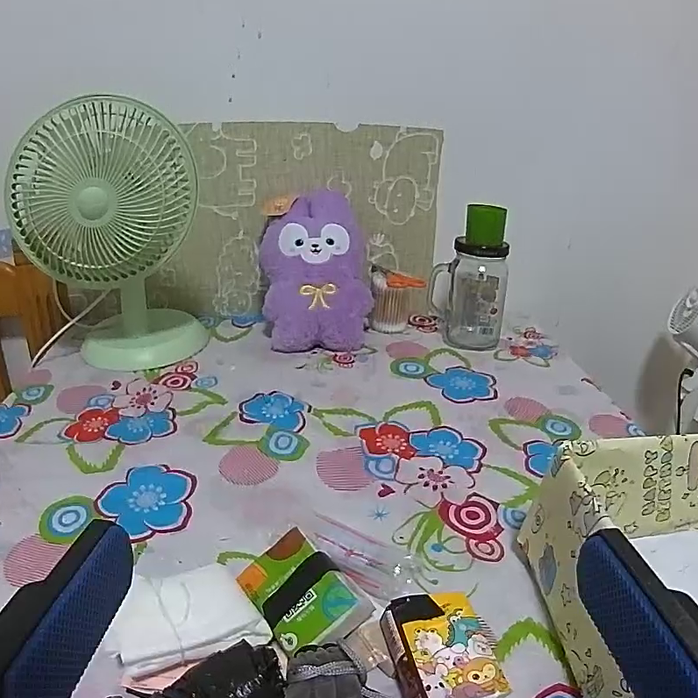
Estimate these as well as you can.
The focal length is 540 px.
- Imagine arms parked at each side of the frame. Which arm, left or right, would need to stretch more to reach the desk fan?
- Right
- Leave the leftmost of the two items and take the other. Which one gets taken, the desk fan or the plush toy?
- The plush toy
